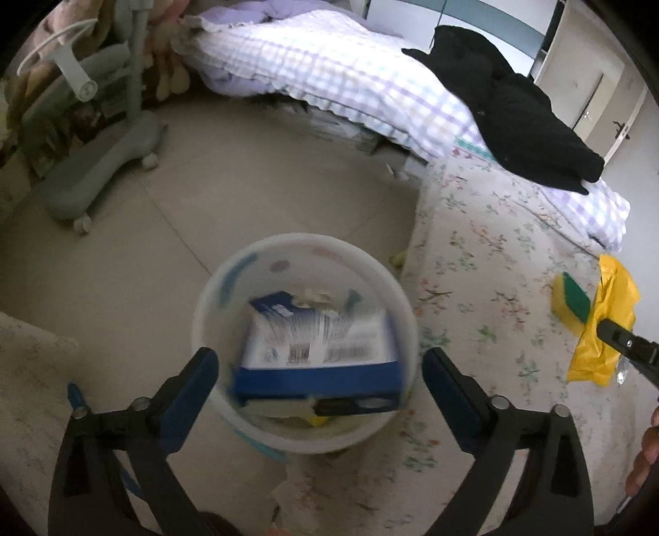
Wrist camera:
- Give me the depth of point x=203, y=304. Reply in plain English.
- 17.4 cm or so.
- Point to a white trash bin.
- x=304, y=433
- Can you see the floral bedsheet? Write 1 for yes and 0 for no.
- 1
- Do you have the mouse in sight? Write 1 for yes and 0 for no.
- 0
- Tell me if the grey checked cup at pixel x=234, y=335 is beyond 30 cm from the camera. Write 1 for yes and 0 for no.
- I don't see the grey checked cup anywhere in the frame.
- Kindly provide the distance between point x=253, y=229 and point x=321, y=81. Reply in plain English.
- I get 40.9 cm.
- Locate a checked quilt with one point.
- x=329, y=70
